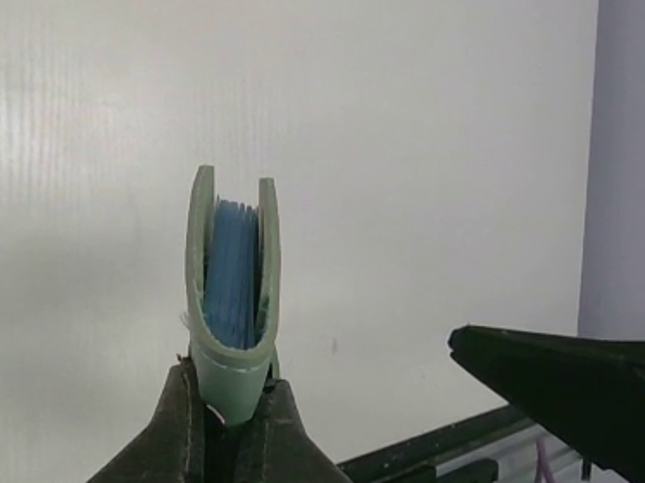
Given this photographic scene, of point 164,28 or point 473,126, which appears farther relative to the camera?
point 473,126

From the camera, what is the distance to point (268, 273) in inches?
5.09

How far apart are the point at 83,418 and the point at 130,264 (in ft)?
0.27

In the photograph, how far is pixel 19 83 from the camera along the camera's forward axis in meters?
0.31

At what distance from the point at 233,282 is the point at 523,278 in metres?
0.57

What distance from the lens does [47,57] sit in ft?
1.04

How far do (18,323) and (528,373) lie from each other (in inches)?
9.20

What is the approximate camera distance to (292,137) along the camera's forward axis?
431mm

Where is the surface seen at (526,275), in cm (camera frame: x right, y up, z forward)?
(19.5, -3.3, 65.9)

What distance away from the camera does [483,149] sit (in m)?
0.59

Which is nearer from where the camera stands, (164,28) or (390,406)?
(164,28)

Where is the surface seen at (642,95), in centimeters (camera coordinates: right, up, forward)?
(32.8, 14.8, 73.1)

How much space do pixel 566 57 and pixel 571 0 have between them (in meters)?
0.05

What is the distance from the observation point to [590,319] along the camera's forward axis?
0.77 m

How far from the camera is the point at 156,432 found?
0.10m

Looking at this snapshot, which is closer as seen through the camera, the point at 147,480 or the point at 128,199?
the point at 147,480

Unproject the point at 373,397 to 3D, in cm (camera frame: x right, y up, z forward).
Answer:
(3.8, -11.7, 50.1)

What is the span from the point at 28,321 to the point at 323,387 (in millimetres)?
215

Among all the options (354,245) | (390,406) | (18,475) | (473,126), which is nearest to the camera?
(18,475)

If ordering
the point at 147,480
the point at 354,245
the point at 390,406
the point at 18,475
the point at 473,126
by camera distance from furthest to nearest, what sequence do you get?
the point at 473,126, the point at 390,406, the point at 354,245, the point at 18,475, the point at 147,480

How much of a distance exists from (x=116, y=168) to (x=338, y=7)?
0.20 m

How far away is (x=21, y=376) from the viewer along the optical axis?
30.9 centimetres

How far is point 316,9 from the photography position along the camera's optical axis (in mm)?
442
